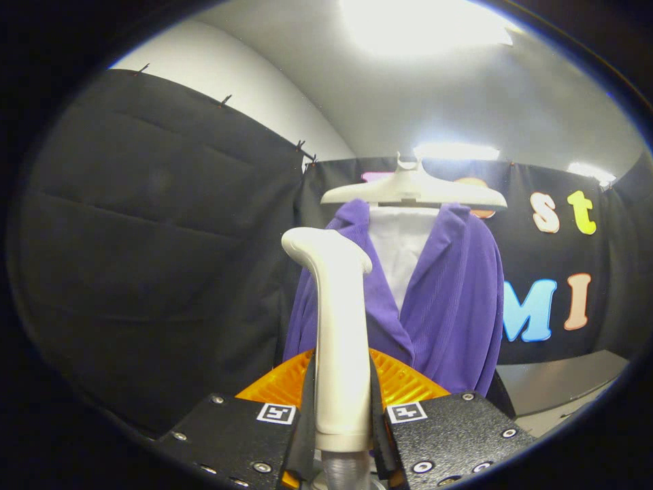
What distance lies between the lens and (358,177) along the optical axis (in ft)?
3.571

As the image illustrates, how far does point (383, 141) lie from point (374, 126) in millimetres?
416

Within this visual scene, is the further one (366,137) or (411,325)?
(366,137)

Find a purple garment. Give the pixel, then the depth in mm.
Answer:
(449, 299), 276 mm

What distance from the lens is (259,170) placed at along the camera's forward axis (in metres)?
1.023

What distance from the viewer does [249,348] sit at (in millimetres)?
773

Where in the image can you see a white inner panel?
(400,255)

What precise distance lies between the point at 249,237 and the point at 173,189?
40.2cm

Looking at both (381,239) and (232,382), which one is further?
(232,382)

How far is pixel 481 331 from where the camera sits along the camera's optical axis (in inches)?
9.78

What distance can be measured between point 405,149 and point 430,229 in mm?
3489

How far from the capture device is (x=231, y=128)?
0.883 metres

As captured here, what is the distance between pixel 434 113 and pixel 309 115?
155.7cm

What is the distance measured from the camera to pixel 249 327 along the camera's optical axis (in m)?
0.803

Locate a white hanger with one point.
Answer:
(413, 192)

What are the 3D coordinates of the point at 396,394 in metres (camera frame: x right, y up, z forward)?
(0.031, -0.078, 0.076)

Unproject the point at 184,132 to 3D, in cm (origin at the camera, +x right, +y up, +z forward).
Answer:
(-60.0, 54.1, 67.2)

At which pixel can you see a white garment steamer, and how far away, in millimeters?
[339, 327], 118 millimeters

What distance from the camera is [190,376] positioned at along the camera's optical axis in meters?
0.586

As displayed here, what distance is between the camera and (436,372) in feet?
0.809

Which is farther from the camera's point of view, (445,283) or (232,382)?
(232,382)
